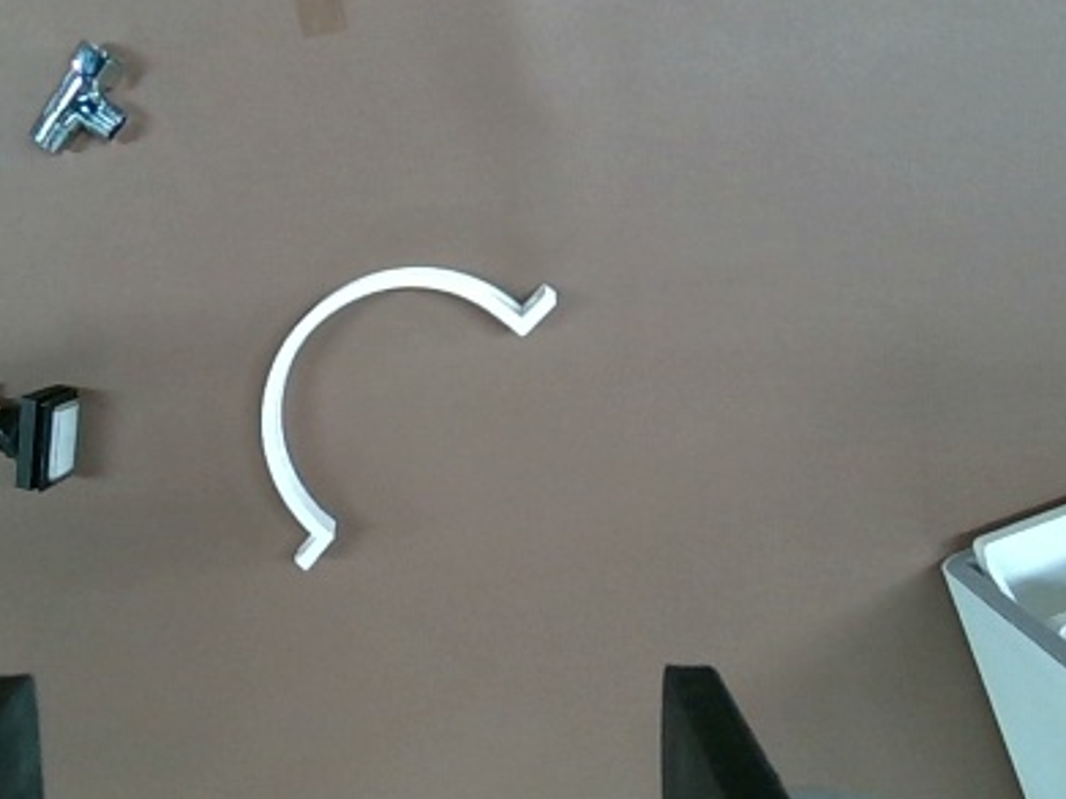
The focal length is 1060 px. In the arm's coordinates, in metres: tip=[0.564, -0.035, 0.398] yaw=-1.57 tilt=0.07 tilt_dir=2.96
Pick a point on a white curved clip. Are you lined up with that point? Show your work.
White curved clip: at (527, 314)
Spot straight below the gripper: (413, 291)
Error right in the image: about 0.060 m
Error up in the image: about -0.012 m
Image right, in the arm's axes = (cos(yaw), sin(yaw)) = (cos(-1.57), sin(-1.57)) = (0.001, -1.000)
Image up, in the arm's axes = (-sin(yaw), cos(yaw)) = (1.000, 0.001)
Move = error right * image right + error up * image up = 0.060 * (0.001, -1.000) + (-0.012) * (1.000, 0.001) = (-0.012, -0.060) m
Goal = tip + move = (0.564, -0.035) + (-0.012, -0.060) = (0.552, -0.095) m
Distance to move = sqrt((-0.012)^2 + (-0.060)^2) = 0.061 m
Lined up (within 0.02 m)? 0.061 >= 0.02, so no
